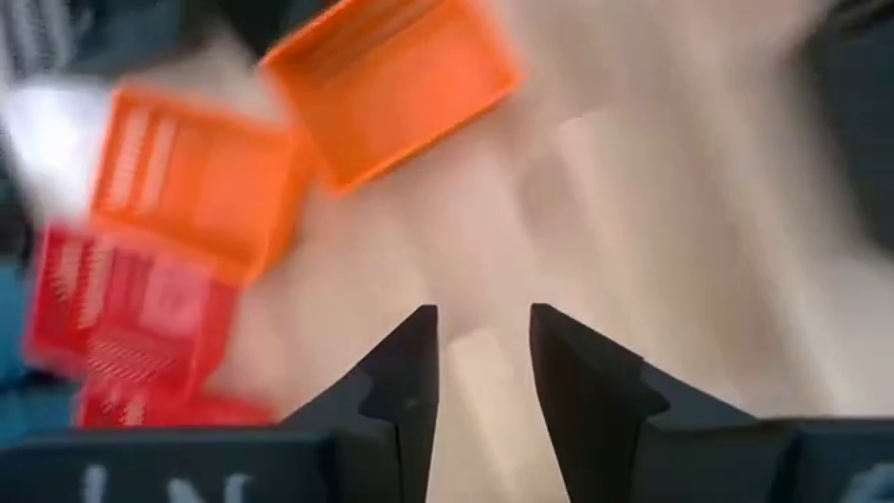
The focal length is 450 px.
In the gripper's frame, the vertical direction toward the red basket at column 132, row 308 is down.
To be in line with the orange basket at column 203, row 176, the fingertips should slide 9 in to the left.
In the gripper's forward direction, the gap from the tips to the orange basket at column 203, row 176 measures 12 in.
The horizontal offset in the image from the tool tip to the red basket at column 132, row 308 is 12 in to the left.
